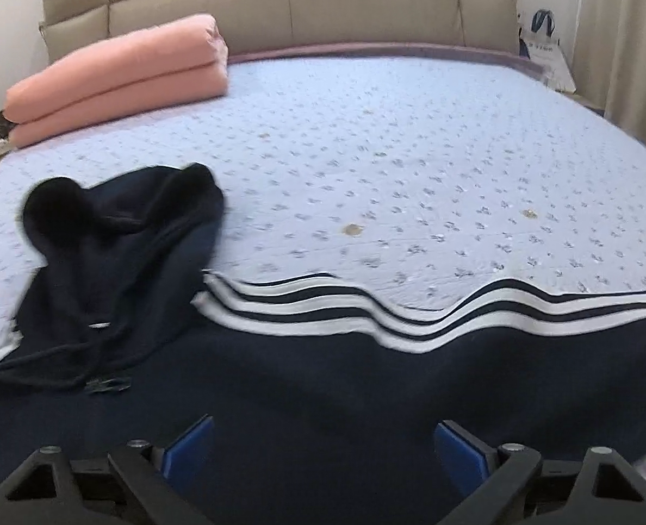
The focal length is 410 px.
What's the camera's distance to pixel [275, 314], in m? 0.302 m
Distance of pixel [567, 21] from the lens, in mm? 1499 mm
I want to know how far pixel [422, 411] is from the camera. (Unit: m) 0.223 m
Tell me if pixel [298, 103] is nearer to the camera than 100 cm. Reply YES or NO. YES
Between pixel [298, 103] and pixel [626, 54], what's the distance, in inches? 59.7 in
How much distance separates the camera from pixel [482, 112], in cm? 77.6 cm
